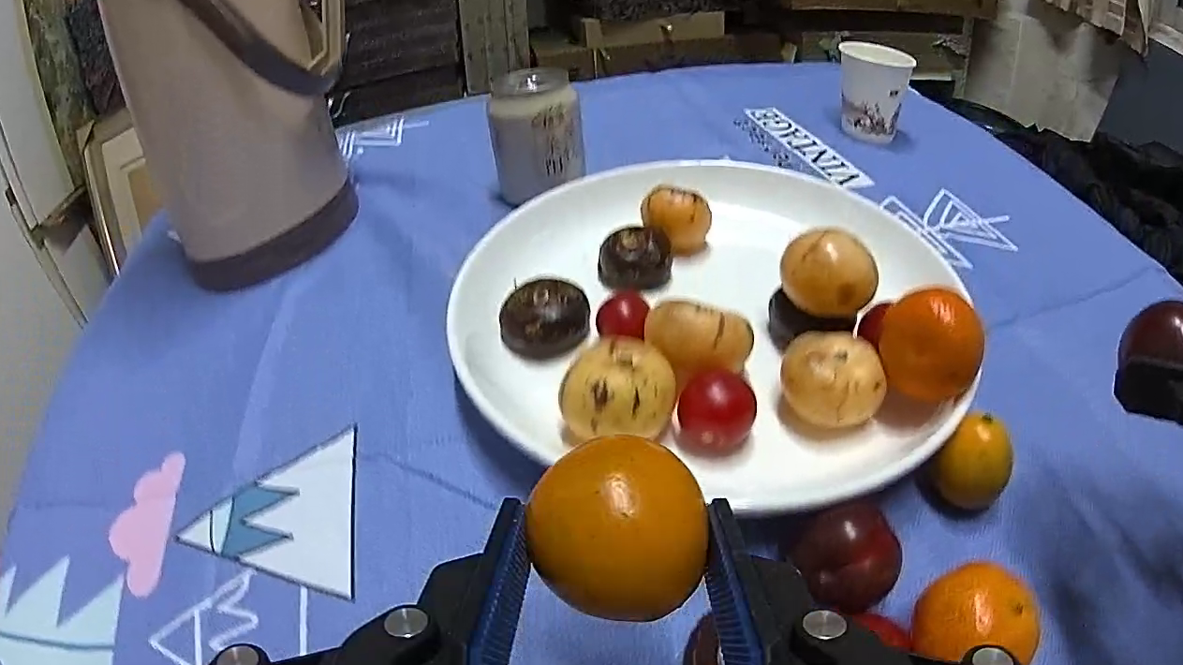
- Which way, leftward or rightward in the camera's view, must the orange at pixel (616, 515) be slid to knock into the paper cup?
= rightward
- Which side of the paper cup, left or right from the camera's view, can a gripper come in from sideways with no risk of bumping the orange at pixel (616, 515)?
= right
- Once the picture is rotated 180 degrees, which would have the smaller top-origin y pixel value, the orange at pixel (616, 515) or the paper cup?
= the orange
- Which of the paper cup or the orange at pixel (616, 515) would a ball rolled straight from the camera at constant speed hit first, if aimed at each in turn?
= the orange
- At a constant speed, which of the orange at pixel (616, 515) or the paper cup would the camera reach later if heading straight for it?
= the paper cup
